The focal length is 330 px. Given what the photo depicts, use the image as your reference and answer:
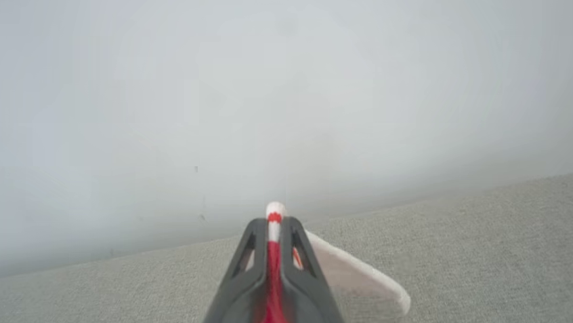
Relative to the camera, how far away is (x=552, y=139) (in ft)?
1.435

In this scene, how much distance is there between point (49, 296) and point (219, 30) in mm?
324

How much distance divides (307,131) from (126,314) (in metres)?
0.281

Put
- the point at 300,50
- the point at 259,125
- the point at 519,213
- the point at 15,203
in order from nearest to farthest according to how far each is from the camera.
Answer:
the point at 519,213, the point at 300,50, the point at 259,125, the point at 15,203

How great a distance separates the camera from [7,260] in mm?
520

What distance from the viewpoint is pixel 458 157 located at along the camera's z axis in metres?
0.448

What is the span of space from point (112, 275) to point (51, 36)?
0.249 meters

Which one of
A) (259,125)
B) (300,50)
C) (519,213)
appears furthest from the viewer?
(259,125)

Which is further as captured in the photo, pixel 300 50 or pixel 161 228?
pixel 161 228

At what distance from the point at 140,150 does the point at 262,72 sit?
18.3cm

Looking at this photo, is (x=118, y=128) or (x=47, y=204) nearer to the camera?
(x=118, y=128)

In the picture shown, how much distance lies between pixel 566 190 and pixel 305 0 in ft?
0.981

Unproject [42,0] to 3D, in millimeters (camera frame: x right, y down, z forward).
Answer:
(-231, -152, 333)

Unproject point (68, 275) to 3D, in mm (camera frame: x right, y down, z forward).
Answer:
(-238, 123, 341)

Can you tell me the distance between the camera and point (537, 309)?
20.0cm

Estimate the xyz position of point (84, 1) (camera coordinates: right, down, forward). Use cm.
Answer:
(-19.2, -15.1, 33.6)

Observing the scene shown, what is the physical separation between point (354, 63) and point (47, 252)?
0.543 m

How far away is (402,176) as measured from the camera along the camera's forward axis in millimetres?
460

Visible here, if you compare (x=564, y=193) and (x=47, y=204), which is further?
(x=47, y=204)

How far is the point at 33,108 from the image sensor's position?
0.387 meters

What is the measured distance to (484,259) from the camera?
242mm

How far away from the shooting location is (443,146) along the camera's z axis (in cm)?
43.8

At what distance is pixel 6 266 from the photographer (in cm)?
52.7
